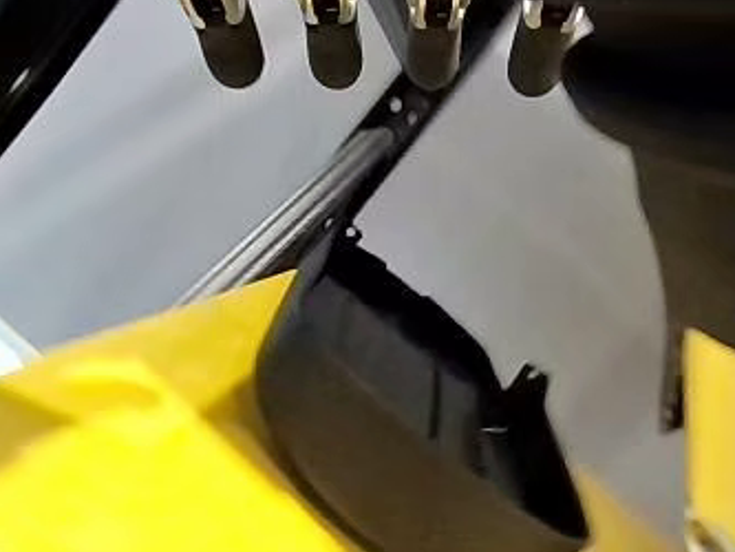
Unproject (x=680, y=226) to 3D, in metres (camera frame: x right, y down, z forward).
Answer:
(0.025, -0.004, 0.057)

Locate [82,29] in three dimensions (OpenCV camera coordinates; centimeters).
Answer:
(-4.1, -3.5, 9.8)

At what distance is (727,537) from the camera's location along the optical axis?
0.271ft

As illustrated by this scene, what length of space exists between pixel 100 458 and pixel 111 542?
0.061ft

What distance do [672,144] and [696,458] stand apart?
0.04m

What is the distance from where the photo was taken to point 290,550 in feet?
0.59

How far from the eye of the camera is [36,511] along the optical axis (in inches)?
5.15

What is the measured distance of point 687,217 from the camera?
56mm

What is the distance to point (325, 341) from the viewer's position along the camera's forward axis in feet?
0.76

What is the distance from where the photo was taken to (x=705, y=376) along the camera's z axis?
6.5 cm

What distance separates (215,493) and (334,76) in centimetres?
10.7

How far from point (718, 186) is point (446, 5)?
0.12 meters

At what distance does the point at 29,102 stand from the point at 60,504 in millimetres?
78

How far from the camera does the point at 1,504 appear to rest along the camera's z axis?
0.13 meters

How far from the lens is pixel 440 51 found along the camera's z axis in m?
0.17

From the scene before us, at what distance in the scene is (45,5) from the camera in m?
0.09

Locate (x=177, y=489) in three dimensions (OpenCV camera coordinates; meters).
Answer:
(-0.043, 0.048, 0.161)
